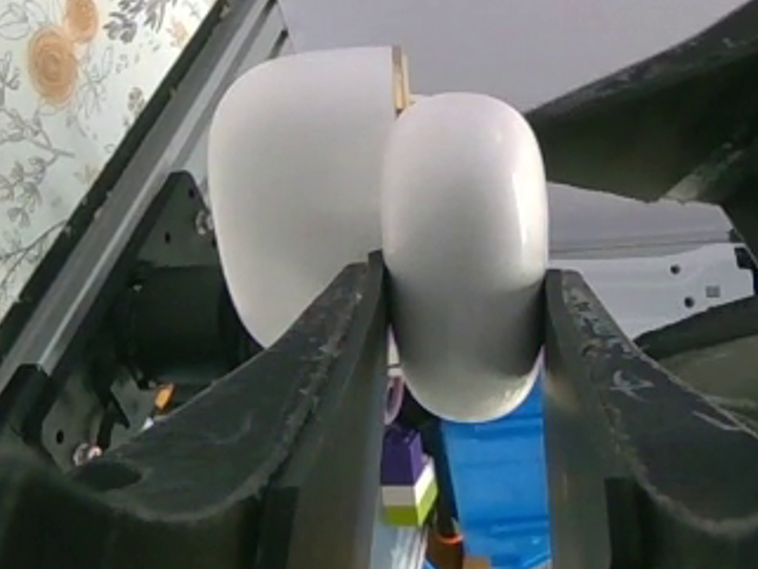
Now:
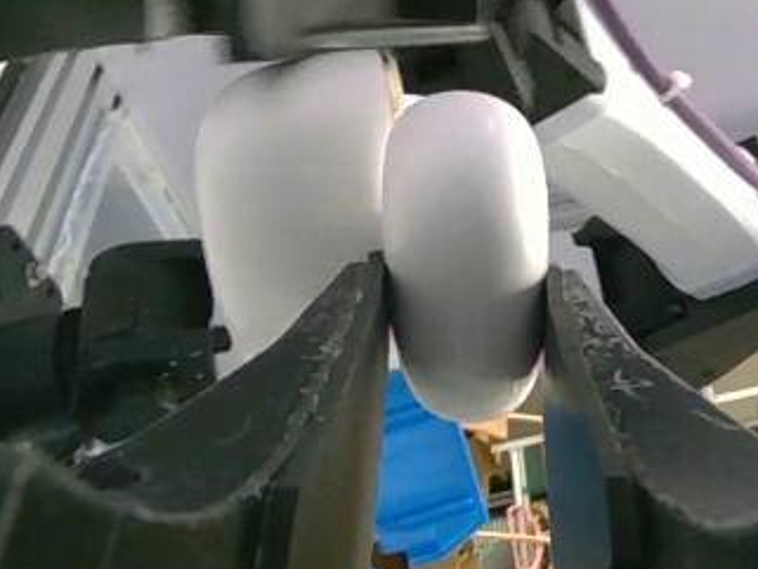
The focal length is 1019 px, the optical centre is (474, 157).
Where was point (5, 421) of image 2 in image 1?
[163, 359]
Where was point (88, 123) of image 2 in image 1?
hidden
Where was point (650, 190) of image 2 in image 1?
out of view
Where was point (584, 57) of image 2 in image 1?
out of view
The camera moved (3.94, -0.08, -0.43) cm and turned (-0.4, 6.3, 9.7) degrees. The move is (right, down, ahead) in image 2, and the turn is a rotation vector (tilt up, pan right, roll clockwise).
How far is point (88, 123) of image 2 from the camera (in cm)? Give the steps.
Match in image 1: hidden, so can't triangulate
Depth ≈ 74.1 cm
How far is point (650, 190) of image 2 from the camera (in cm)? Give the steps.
Match in image 1: out of view, so can't triangulate
Depth ≈ 41.9 cm
